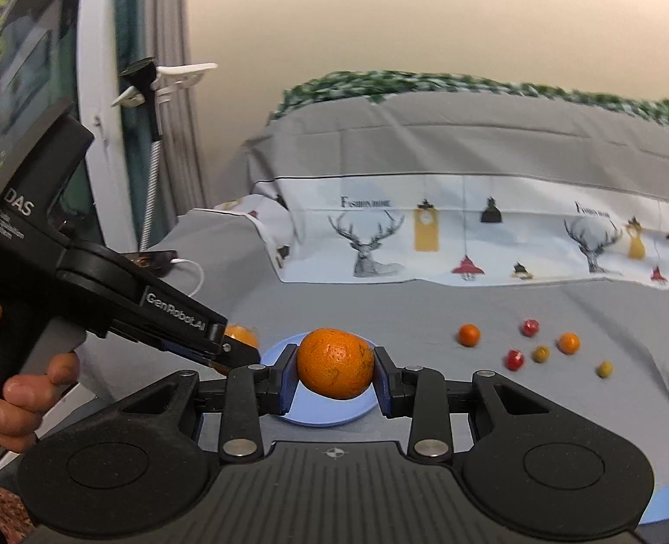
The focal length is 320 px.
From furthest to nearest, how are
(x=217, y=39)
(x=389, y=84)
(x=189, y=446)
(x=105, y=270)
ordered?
(x=217, y=39)
(x=389, y=84)
(x=105, y=270)
(x=189, y=446)

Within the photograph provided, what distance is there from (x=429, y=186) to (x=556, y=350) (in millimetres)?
481

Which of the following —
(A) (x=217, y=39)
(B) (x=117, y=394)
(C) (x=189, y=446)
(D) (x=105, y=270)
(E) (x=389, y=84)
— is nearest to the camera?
(C) (x=189, y=446)

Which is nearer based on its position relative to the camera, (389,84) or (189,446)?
(189,446)

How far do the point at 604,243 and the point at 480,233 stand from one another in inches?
13.88

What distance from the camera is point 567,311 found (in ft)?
1.73

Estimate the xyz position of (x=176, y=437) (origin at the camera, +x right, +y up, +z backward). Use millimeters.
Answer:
(-33, -34, -56)

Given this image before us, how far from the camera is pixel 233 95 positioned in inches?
39.62

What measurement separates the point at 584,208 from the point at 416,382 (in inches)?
32.18

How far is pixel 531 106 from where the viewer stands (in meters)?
0.64

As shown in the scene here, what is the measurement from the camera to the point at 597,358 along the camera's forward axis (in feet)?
1.31

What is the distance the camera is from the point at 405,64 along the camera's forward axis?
0.81 meters

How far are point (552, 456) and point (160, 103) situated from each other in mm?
1061

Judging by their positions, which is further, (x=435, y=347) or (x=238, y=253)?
(x=238, y=253)

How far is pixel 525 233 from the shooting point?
0.70 meters

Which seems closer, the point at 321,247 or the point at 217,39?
the point at 321,247

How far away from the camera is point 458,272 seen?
718mm

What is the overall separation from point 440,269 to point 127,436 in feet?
2.44

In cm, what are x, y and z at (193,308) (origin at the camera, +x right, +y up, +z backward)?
(-6.3, -1.6, -13.5)

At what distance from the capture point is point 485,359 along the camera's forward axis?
46.3 centimetres

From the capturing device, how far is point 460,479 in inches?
1.85

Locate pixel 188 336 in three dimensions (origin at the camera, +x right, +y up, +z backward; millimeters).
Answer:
(-65, -29, -134)

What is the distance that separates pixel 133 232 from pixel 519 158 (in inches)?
49.51
